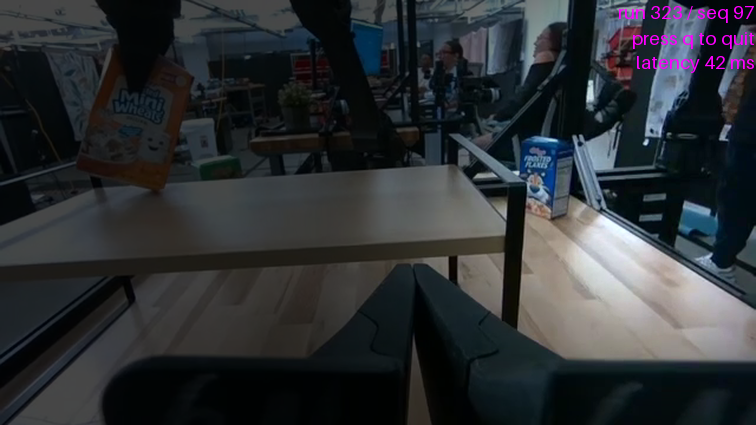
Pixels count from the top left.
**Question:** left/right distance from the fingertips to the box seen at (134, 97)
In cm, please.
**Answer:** 24.6 cm left to line up with the box seen at (134, 97).

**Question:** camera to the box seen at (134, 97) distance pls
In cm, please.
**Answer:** The box seen at (134, 97) sits about 36.1 cm away.

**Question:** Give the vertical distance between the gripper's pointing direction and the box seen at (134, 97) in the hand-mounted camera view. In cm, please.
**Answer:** Offset is 3.9 cm up.

